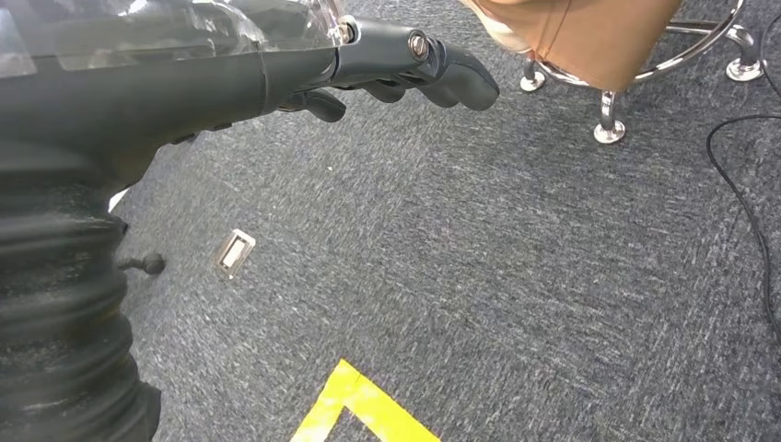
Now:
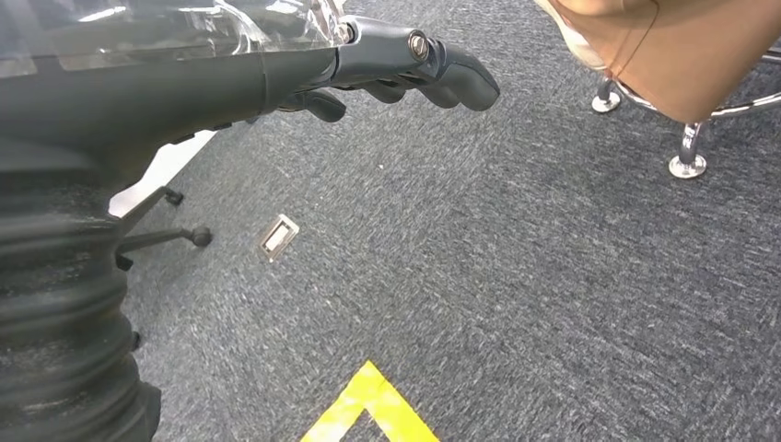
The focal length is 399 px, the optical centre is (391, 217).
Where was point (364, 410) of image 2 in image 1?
[344, 407]
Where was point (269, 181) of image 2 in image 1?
[218, 198]
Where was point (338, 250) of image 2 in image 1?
[298, 257]
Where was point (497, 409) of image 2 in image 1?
[470, 382]
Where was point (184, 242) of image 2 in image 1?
[136, 272]
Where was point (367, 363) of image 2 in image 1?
[341, 361]
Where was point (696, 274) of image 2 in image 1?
[628, 228]
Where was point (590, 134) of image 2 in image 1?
[522, 113]
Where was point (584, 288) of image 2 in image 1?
[534, 256]
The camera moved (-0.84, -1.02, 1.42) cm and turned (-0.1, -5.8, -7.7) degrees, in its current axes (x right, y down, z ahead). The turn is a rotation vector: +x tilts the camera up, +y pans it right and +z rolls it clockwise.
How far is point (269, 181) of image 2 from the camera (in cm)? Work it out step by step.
In image 1: (218, 198)
Lens distortion: small
Corrected for the turn = (218, 198) rotated by (0.1, 5.8, 7.7) degrees = (268, 178)
Parallax in y = 178 - 181 = -3 px, too small to triangulate
Estimated depth ≈ 117.2 cm
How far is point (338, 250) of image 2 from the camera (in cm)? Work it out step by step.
In image 1: (298, 257)
Lens distortion: small
Corrected for the turn = (298, 257) rotated by (0.1, 5.8, 7.7) degrees = (335, 246)
Parallax in y = 246 - 250 = -4 px, too small to triangulate
Estimated depth ≈ 86.5 cm
